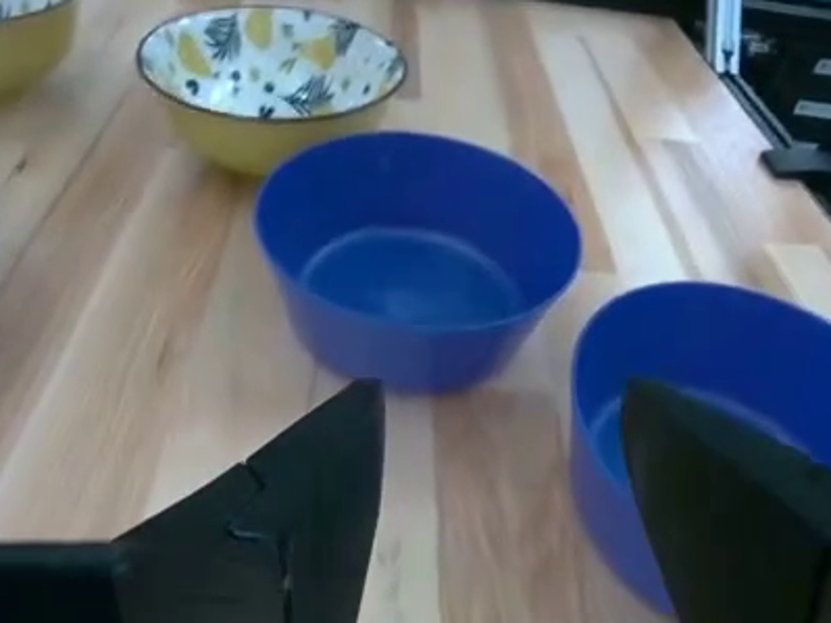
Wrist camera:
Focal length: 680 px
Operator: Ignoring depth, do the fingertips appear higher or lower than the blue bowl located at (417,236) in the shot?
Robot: lower
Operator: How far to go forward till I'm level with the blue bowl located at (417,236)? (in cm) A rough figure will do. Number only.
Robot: 21
